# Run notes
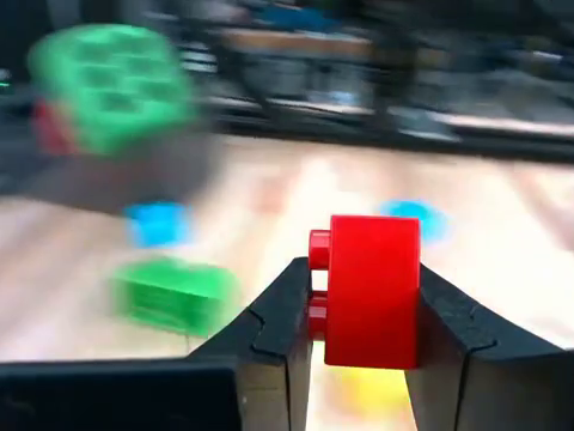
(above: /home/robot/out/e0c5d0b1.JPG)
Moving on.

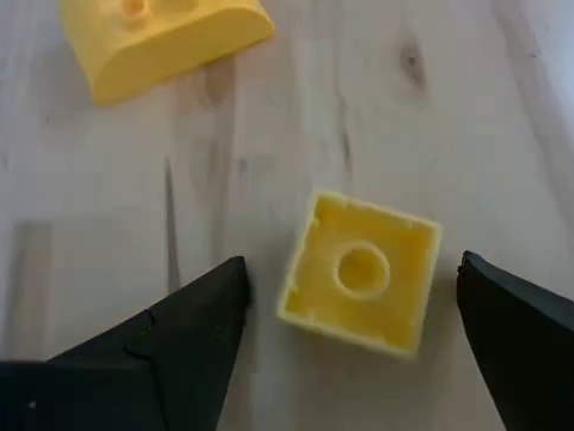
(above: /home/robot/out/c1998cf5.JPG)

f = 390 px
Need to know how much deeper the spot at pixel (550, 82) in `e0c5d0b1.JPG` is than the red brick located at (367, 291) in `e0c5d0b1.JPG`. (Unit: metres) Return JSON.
{"result_m": 3.642}
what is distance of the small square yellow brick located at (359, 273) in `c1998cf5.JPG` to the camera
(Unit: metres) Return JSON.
{"result_m": 0.094}
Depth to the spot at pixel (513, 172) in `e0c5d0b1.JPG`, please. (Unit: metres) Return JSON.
{"result_m": 0.452}
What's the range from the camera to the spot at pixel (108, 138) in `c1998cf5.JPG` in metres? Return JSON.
{"result_m": 0.127}
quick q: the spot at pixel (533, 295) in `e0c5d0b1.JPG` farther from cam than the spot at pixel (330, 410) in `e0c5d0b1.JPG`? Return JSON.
{"result": true}
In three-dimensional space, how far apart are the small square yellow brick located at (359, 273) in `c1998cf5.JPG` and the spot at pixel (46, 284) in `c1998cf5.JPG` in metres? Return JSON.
{"result_m": 0.089}
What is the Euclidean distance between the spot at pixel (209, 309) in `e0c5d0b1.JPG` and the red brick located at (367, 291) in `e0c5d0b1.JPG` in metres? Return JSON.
{"result_m": 0.165}
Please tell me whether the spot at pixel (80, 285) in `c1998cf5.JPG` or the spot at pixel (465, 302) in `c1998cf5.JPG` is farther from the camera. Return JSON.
{"result": "spot at pixel (80, 285) in `c1998cf5.JPG`"}
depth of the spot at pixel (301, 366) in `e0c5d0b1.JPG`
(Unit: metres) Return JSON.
{"result_m": 0.077}
